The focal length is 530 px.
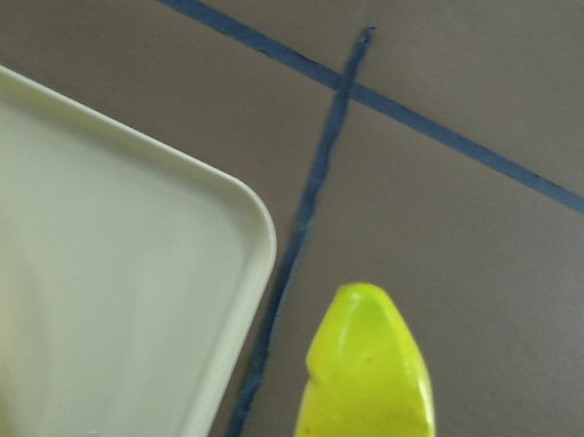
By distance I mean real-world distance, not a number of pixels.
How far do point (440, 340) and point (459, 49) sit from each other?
0.17m

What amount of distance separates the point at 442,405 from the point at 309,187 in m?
0.14

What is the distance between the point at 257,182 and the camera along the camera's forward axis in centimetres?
27.3

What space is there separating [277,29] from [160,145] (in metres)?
0.09

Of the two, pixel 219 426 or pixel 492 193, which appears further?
pixel 492 193

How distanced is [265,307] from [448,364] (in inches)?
4.49

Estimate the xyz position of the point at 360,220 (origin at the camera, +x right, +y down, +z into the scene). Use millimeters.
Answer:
(37, 1, 289)

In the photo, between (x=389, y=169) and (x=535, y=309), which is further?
(x=535, y=309)

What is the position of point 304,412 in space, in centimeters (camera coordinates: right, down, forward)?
(0.4, 5.6, 15.5)

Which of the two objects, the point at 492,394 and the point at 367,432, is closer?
the point at 367,432

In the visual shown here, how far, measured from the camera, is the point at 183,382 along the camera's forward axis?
0.828 feet

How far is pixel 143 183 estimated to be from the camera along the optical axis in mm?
253

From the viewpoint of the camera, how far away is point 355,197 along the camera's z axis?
0.29m

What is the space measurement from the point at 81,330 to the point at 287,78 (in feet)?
0.52

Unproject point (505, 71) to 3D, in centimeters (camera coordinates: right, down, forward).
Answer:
(13.3, -9.2, 32.7)

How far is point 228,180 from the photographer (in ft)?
0.85

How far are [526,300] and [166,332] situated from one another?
21.3cm

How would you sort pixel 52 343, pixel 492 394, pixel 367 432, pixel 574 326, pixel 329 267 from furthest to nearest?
1. pixel 574 326
2. pixel 492 394
3. pixel 329 267
4. pixel 52 343
5. pixel 367 432

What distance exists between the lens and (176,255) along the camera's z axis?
25.6 cm

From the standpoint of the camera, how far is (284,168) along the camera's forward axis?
0.28 meters

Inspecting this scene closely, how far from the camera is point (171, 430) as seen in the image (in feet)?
0.81

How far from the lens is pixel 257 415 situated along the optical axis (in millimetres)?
265

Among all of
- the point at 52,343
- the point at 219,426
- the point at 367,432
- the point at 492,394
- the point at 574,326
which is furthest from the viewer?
the point at 574,326
